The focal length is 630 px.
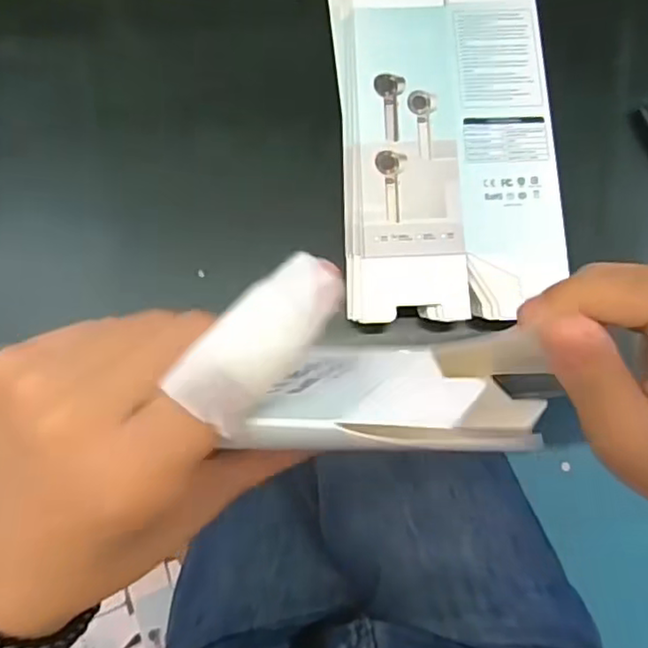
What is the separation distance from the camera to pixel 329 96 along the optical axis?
39.7 centimetres

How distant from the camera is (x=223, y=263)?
1.272ft

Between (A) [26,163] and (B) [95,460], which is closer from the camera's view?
(B) [95,460]

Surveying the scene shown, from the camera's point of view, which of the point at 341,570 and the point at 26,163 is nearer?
the point at 26,163

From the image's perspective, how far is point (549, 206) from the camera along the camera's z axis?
0.35 metres

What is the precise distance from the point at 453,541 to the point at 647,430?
0.909 feet

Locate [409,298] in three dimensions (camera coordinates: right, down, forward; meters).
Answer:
(0.049, -0.015, 0.352)

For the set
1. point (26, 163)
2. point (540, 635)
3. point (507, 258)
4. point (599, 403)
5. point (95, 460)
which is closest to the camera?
point (95, 460)

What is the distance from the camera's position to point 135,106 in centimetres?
39.9

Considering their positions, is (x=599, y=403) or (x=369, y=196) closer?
(x=599, y=403)

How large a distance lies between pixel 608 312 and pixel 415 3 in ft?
0.94

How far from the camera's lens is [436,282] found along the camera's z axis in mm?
353

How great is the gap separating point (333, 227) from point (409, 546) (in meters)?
0.23

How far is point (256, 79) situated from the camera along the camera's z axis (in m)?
0.40

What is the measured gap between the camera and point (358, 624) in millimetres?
442

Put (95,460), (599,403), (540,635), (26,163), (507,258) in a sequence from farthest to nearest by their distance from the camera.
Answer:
(540,635)
(26,163)
(507,258)
(599,403)
(95,460)

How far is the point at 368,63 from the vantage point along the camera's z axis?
37.1 cm

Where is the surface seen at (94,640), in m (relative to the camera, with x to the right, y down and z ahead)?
(-0.322, 0.442, 0.961)

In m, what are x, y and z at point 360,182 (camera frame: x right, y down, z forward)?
(0.021, -0.083, 0.361)

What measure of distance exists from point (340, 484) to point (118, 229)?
23.1 cm

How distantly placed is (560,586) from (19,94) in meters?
0.50

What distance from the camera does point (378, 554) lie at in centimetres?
45.5

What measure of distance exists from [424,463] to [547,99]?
0.832ft
